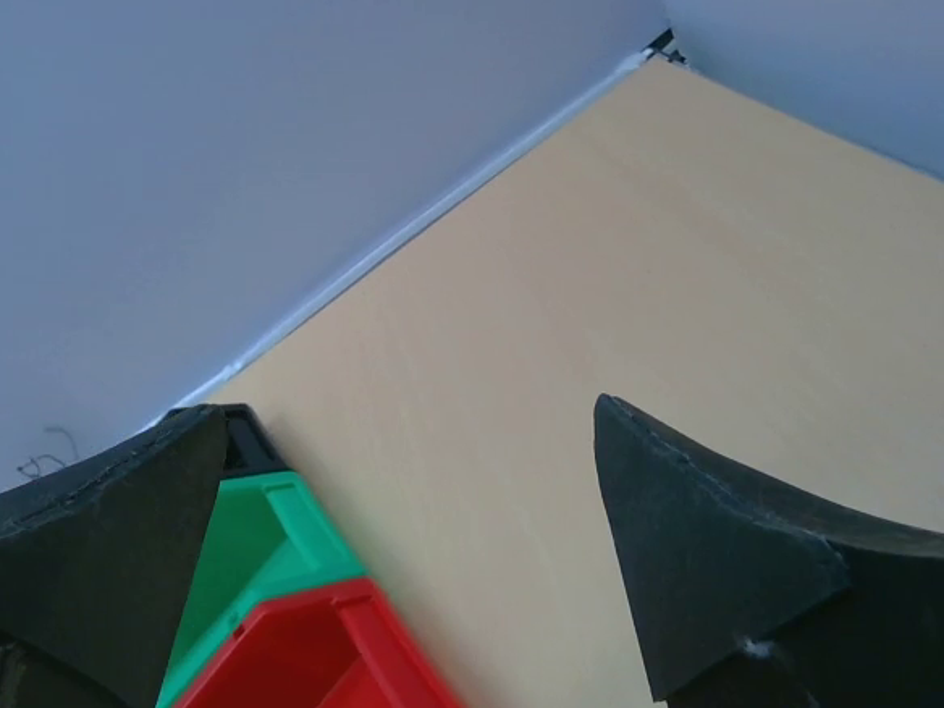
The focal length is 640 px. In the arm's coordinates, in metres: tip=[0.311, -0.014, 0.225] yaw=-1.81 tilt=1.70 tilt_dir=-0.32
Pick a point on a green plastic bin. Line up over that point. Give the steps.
Green plastic bin: at (273, 543)
Where the gripper would land: (703, 687)
Error right in the picture ≈ -0.252 m
Error up in the picture ≈ 0.139 m
Picture right, in the arm's axes = (cos(yaw), sin(yaw)) = (cos(-1.81), sin(-1.81)) = (-0.237, -0.972)
Picture up, in the arm's axes = (-sin(yaw), cos(yaw)) = (0.972, -0.237)
Move = error right * picture right + error up * picture up = -0.252 * (-0.237, -0.972) + 0.139 * (0.972, -0.237) = (0.195, 0.212) m
Target = tip + move = (0.311, -0.014) + (0.195, 0.212) = (0.506, 0.198) m
Distance to move = sqrt(0.195^2 + 0.212^2) = 0.288 m
Lined up before moving (within 0.02 m)? 0.288 >= 0.02, so no
